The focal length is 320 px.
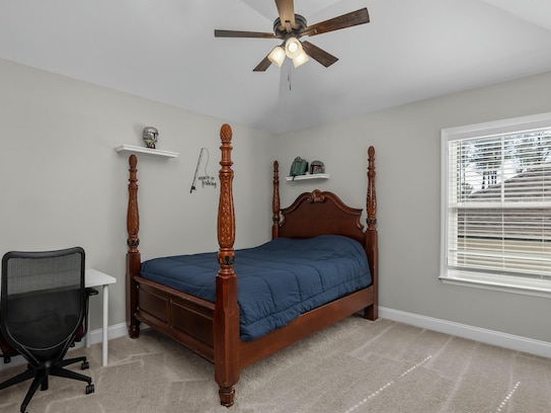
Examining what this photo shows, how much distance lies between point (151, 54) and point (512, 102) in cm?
342

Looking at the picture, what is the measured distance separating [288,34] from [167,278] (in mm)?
2133

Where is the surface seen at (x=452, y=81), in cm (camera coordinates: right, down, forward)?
(174, -124, 323)

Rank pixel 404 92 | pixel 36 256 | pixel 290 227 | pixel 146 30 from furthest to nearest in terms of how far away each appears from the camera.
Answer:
pixel 290 227 → pixel 404 92 → pixel 146 30 → pixel 36 256

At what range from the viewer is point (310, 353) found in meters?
2.81

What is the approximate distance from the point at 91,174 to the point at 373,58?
3.02 meters

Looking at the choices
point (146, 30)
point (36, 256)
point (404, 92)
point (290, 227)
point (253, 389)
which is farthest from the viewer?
point (290, 227)

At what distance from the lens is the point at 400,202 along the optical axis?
12.2 feet

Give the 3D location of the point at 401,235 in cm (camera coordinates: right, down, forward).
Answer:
(144, 33, 370)

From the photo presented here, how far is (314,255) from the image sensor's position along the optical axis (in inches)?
134

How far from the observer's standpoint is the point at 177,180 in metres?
3.70

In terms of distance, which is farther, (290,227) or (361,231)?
(290,227)

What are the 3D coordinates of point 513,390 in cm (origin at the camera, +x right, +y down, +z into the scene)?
(167, 129, 230)

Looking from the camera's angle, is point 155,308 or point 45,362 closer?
point 45,362

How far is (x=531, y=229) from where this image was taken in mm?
2985

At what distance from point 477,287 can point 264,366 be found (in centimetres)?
223

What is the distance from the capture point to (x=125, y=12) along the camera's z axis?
258cm

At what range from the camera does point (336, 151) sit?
425cm

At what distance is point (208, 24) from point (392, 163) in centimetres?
247

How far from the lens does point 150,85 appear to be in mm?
3293

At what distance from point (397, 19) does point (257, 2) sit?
123cm

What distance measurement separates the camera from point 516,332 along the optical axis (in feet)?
9.83

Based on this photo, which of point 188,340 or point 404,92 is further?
point 404,92
